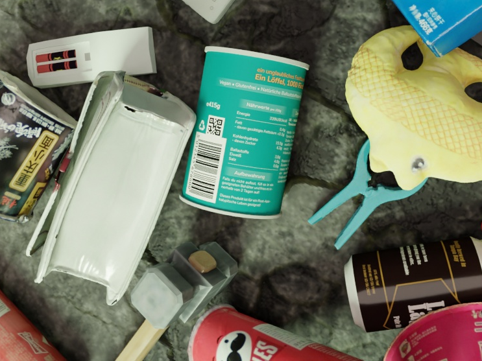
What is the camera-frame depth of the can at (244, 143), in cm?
56.5
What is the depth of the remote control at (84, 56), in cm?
63.8
